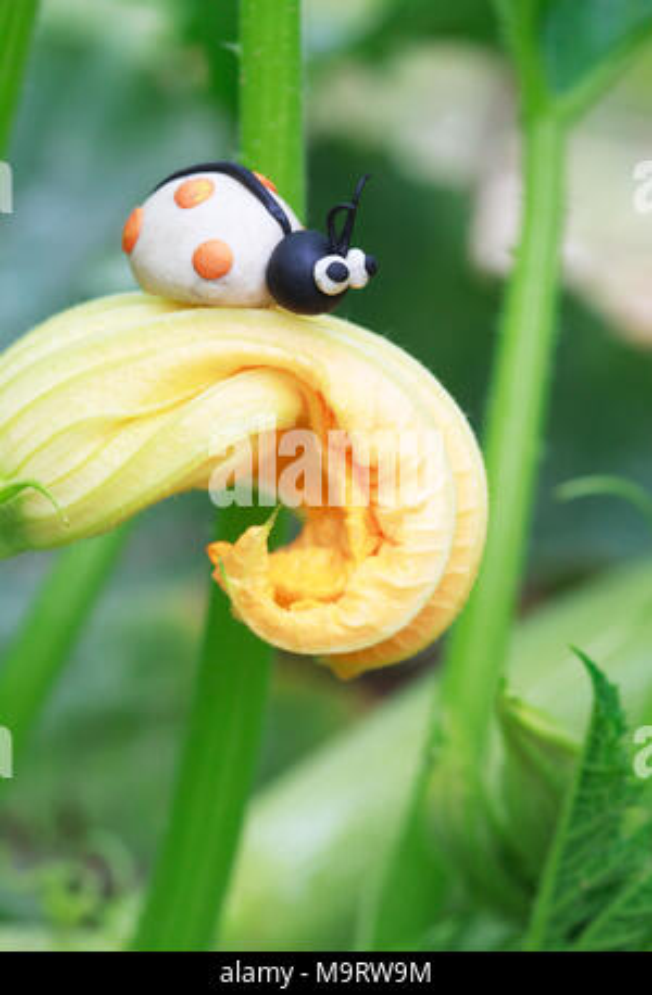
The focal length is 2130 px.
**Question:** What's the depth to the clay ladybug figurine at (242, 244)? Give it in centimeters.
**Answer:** 35.1 cm

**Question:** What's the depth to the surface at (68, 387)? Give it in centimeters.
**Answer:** 35.5 cm

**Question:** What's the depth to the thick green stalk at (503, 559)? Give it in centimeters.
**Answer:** 47.8 cm

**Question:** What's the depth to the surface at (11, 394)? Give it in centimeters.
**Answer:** 35.6 cm

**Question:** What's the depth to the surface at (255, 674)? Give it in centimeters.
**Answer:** 41.7 cm

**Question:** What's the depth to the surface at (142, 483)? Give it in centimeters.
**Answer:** 35.2 cm

